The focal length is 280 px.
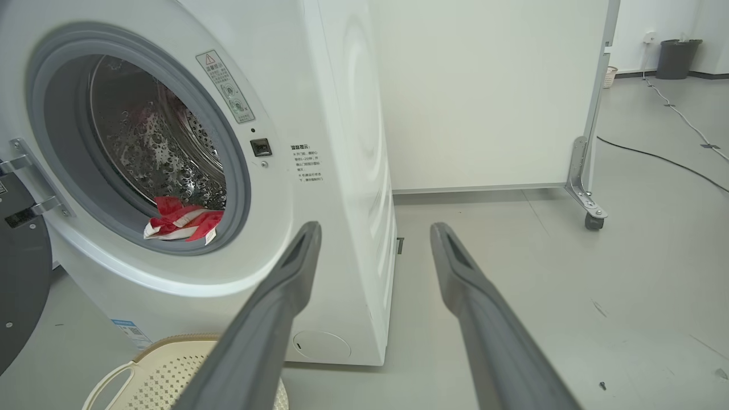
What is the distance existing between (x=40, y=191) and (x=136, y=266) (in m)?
0.19

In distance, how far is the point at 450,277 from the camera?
0.09m

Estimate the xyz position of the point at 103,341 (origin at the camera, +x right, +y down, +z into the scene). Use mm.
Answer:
(-735, 336, 782)

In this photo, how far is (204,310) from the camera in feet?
1.76

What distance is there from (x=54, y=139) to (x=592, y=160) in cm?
132.5

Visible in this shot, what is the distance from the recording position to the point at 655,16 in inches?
84.87

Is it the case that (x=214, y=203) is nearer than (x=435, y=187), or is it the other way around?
(x=214, y=203)

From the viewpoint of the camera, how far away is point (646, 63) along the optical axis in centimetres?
235.1

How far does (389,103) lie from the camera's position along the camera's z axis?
910 mm

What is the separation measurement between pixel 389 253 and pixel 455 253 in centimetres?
64.6

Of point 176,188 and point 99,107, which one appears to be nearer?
point 99,107

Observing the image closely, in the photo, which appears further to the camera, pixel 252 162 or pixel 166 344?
pixel 166 344

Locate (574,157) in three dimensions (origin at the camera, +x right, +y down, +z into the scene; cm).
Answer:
(70.5, -22.2, 89.2)

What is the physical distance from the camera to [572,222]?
880 millimetres

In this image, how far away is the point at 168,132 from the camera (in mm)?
687

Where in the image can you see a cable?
(655, 156)

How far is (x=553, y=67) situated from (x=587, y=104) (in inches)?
6.24

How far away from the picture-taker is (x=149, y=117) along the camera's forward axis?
0.62 metres
